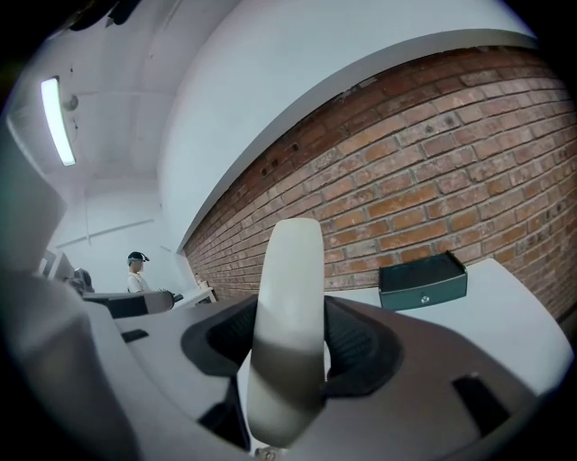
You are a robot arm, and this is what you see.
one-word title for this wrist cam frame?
Grasp
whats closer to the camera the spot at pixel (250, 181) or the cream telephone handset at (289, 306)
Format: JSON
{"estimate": "cream telephone handset at (289, 306)"}
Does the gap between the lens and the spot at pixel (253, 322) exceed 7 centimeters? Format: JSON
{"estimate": true}
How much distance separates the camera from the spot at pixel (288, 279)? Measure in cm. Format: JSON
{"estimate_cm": 9.3}
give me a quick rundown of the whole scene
Fisheye view from a gripper holding a long, rounded cream object between its dark fingers, above a white table. A dark green box with a small round lock sits on the table in front of a brick wall. In the left background there's a white room with a ceiling light and a figure in a dark cap.
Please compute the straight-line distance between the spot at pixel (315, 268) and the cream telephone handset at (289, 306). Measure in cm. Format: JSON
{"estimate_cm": 3.2}
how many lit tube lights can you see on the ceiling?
There is one lit tube light.
